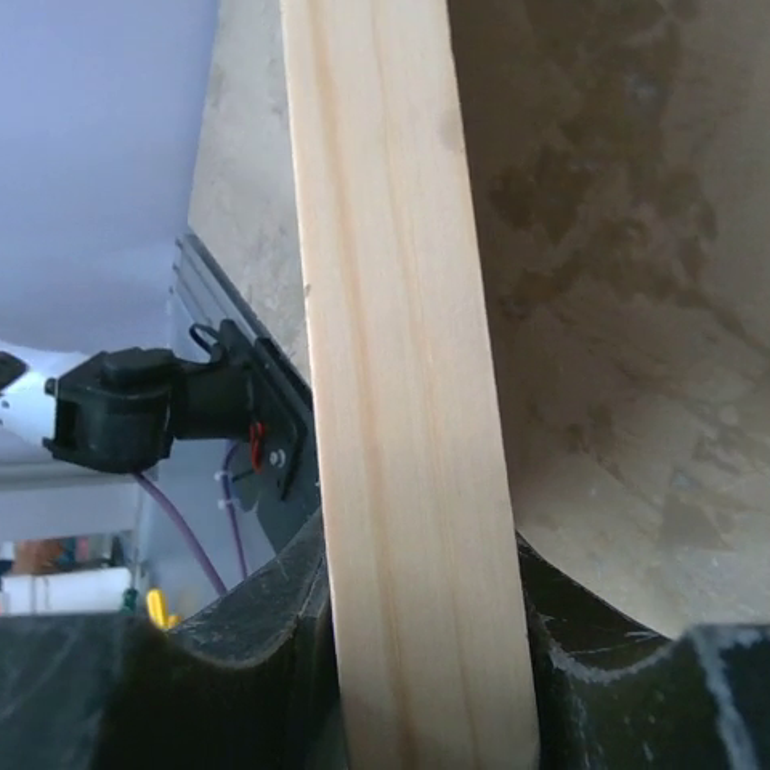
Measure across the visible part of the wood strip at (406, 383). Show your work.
Real size ~ 2.0 cm
Edges: (314, 394), (491, 374)
Apparent size = sqrt((491 - 314)**2 + (394 - 374)**2) = 178 px
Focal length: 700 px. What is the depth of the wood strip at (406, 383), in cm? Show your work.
Distance = focal length * real size / apparent size = 700 * 2.0 / 178 = 7.9 cm
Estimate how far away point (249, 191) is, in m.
0.601
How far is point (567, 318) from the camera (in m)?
0.292
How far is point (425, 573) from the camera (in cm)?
7.7
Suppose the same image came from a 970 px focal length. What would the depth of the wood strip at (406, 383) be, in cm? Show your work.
Distance = focal length * real size / apparent size = 970 * 2.0 / 178 = 10.9 cm
